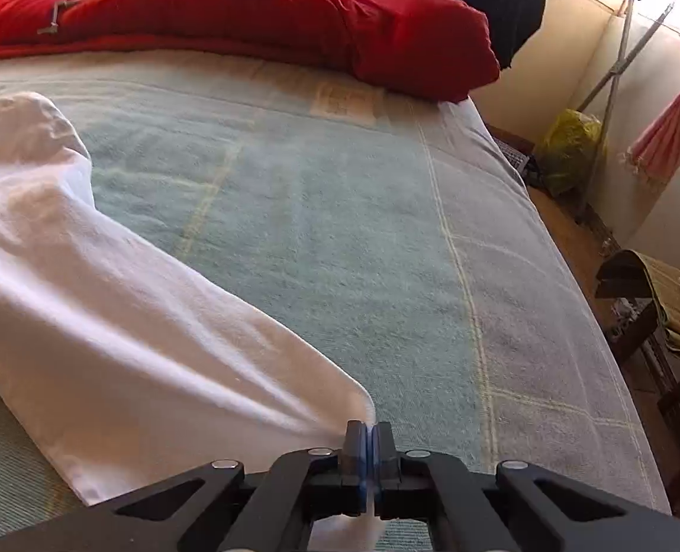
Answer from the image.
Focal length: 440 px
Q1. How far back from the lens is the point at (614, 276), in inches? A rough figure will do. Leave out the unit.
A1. 34

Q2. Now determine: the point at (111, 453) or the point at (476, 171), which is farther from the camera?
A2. point at (476, 171)

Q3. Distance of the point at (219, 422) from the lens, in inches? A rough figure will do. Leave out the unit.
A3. 6

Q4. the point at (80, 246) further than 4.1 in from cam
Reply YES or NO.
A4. YES

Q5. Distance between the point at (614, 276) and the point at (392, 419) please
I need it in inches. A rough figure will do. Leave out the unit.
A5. 35

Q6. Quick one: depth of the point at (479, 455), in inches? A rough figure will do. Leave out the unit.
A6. 8

